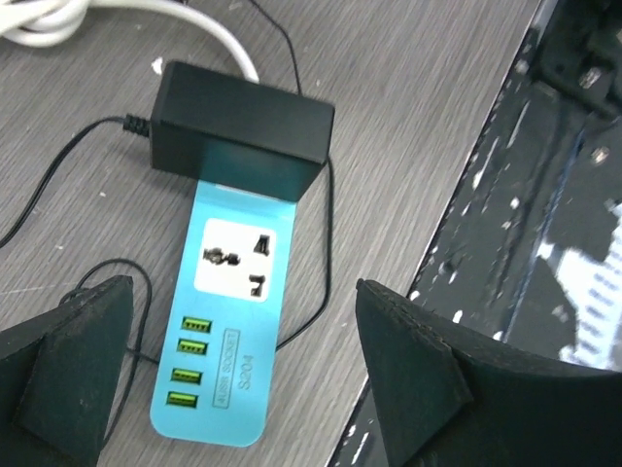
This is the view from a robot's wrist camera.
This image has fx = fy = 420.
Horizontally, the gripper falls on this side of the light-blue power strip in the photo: right
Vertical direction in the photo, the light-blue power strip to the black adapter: up.
